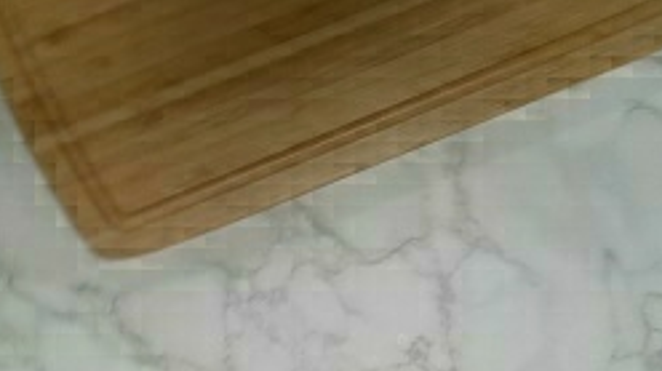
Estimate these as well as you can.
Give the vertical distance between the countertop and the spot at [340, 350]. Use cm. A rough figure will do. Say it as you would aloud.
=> Zero centimetres.
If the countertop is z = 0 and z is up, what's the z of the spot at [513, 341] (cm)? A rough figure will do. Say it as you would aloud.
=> Zero centimetres.
